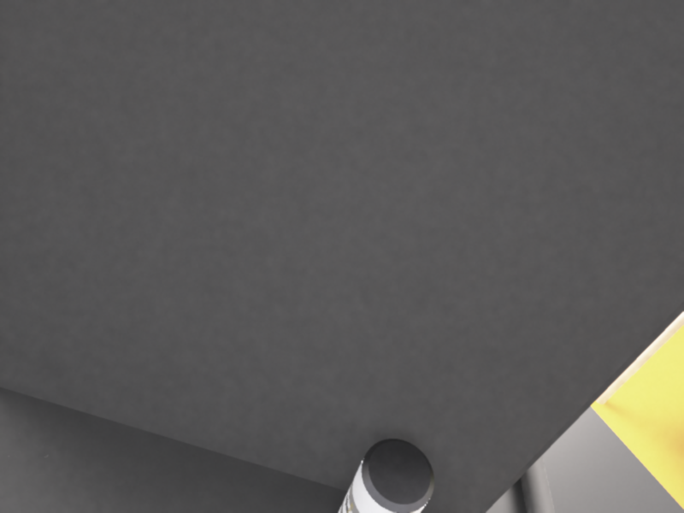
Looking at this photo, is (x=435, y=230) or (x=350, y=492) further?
(x=350, y=492)

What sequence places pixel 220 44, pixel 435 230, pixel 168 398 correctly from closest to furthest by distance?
pixel 220 44, pixel 435 230, pixel 168 398

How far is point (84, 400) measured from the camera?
48.3 centimetres

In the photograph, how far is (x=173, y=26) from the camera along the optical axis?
0.23 m

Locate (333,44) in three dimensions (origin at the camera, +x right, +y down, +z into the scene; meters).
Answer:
(-0.004, -0.086, 0.216)

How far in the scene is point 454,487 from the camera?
17.42 inches

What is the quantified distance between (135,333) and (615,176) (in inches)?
12.88

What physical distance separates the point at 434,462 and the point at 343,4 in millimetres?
348

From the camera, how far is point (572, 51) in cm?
19.9

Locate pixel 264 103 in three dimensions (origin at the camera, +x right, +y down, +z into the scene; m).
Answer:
(-0.035, -0.070, 0.241)

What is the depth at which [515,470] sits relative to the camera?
0.40m

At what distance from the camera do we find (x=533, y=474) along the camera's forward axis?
0.51 m

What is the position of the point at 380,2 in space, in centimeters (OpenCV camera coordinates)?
(1.5, -9.7, 20.2)

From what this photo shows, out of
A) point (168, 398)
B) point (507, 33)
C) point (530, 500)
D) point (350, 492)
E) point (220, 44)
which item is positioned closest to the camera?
point (507, 33)

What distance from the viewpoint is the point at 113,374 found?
0.44 m

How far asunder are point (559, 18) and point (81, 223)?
10.96 inches

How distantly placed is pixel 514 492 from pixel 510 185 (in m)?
0.39

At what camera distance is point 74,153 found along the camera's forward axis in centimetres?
28.6

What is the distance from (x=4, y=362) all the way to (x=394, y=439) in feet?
1.14

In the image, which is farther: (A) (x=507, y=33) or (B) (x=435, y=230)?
(B) (x=435, y=230)

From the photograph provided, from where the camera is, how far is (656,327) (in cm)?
27.9

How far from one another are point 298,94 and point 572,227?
0.14 m

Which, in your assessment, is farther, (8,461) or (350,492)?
(8,461)
